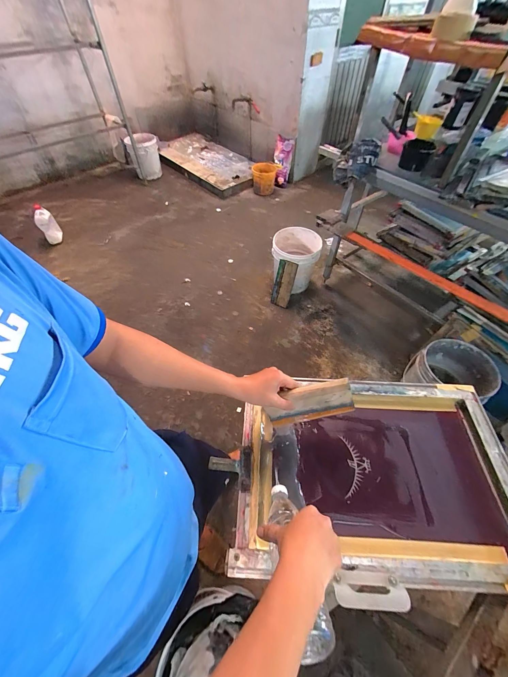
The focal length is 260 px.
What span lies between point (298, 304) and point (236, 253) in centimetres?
69.5

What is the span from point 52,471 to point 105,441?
0.181 ft

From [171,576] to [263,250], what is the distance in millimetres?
2055

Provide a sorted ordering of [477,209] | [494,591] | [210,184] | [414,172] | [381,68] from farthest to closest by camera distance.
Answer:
[210,184] > [381,68] > [414,172] > [477,209] > [494,591]

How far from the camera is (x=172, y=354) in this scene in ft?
1.529

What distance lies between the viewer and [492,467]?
1.851ft

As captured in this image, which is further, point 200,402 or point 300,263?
point 300,263

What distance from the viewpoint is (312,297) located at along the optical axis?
5.950ft

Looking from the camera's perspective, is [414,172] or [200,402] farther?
[200,402]

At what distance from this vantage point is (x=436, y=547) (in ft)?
1.635

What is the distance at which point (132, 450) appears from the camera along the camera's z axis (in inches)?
11.41

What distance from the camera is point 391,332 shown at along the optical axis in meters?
1.576

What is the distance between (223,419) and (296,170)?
2372mm

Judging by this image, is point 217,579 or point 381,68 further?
point 381,68

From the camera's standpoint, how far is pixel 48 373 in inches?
8.50

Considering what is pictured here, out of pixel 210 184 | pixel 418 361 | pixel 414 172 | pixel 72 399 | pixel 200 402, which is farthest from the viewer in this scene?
pixel 210 184

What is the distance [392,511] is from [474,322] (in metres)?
1.093

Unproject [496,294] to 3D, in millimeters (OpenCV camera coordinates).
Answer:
(1180, -216, 1282)

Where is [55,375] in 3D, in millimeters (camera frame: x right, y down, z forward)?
(-167, 31, 221)

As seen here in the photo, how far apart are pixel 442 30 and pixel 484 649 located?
1.424 meters

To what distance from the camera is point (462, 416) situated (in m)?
0.628

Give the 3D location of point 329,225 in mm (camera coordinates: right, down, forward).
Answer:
(410, -619, 1438)

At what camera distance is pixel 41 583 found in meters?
0.181
